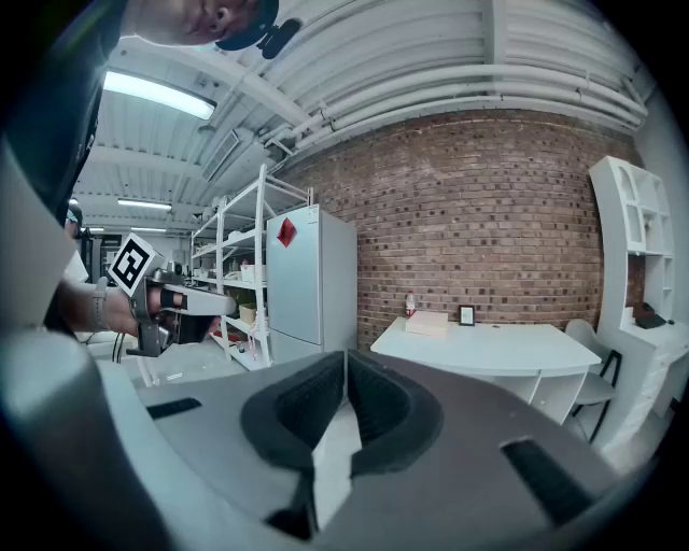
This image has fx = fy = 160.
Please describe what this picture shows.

A wide-angle view over a dark gripper shows a room with a refrigerator, white shelving, a white desk and a brick wall, while a person at the left holds a device bearing a black-and-white square marker.

Distance of the small bottle located at (408, 305) relative to the point located at (427, 323)?

0.262 metres.

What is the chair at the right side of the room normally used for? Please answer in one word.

Sitting

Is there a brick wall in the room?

Yes, there is.

